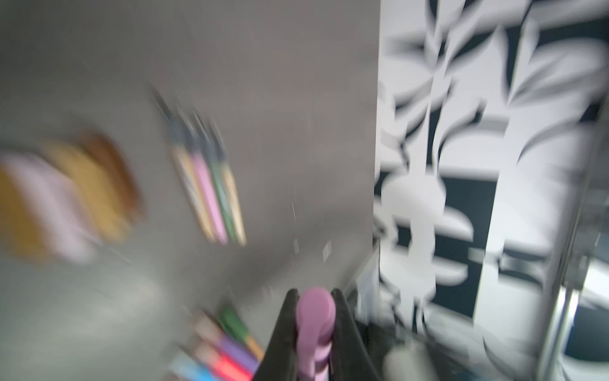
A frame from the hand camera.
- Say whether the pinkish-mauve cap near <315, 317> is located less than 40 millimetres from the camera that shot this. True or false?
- False
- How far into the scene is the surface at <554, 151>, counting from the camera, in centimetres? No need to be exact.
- Roughly 47 centimetres from the viewpoint.
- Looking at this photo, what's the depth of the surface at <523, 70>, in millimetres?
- I'd estimate 465 millimetres.
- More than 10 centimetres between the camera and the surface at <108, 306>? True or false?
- True
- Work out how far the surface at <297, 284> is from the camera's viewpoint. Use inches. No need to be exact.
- Looks like 14 inches.
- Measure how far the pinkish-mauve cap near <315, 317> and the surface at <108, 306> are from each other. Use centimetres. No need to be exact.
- Looks like 19 centimetres.
